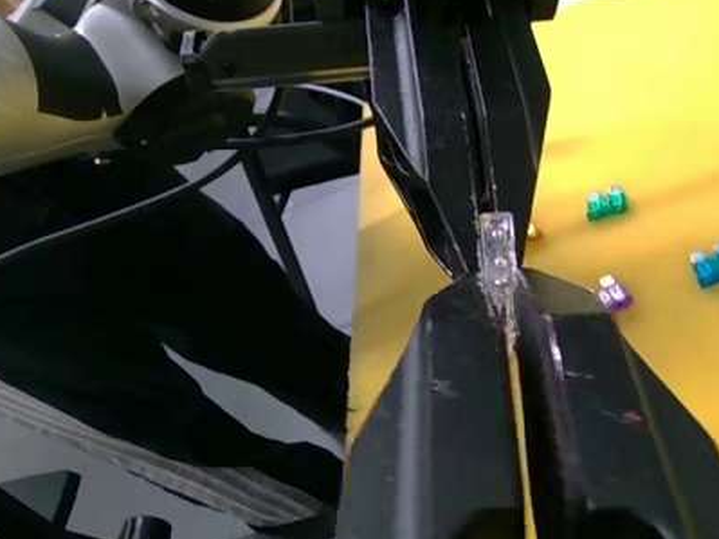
estimated depth of pixel [15, 359]: 87.1 centimeters.
farthest of pixel [701, 197] and pixel [653, 404]: Pixel [701, 197].
pixel [426, 148]–pixel [482, 139] distance: 1.1 centimeters.
pixel [15, 359] / pixel [600, 204] distance: 76.8 centimeters.
camera distance pixel [633, 246] minus pixel [426, 148]: 17.7 centimeters.
more distant of pixel [600, 204] / pixel [482, 139]: Pixel [600, 204].
3D dist pixel [701, 197] to pixel [633, 246]: 3.8 centimeters.
